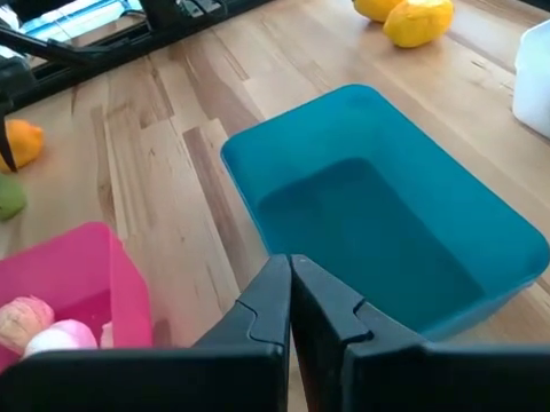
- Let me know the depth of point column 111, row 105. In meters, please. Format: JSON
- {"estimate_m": 0.479}
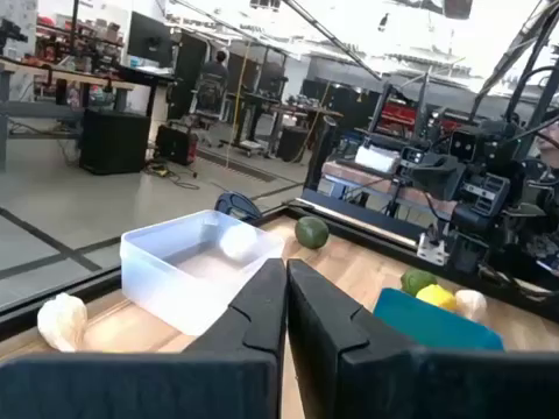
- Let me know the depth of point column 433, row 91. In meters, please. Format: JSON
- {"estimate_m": 4.984}
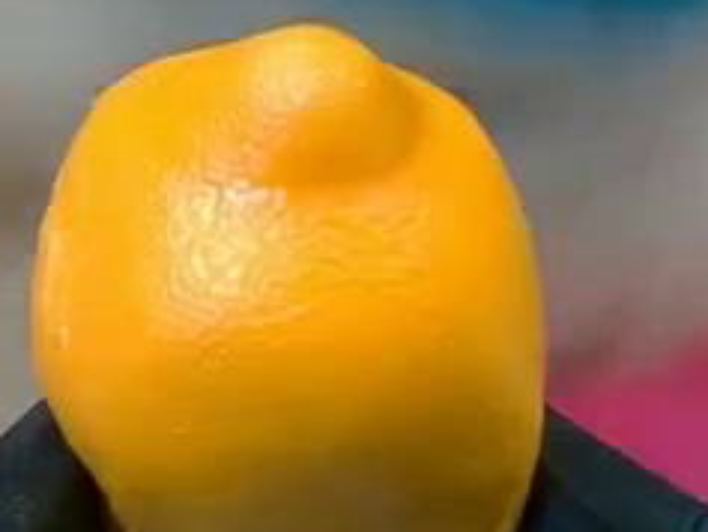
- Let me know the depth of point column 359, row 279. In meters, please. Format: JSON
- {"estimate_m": 0.074}
